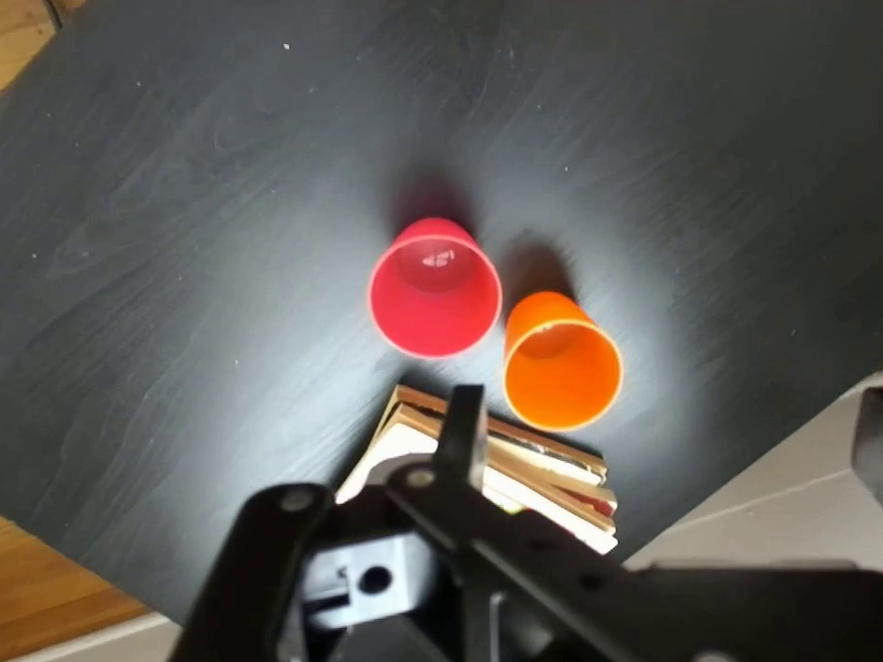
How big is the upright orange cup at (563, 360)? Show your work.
Real size ~ 9.4 cm
Edges: (563, 294), (563, 431)
Size in pixels = 431 - 294 = 137 px
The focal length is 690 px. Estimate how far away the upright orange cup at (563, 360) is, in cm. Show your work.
Distance = focal length * real size / size in pixels = 690 * 9.4 / 137 = 47.3 cm
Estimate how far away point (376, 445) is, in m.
0.477
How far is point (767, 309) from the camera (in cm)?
52.5
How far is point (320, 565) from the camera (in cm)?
9.7
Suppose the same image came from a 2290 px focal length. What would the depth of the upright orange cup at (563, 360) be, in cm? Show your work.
Distance = focal length * real size / size in pixels = 2290 * 9.4 / 137 = 157.1 cm
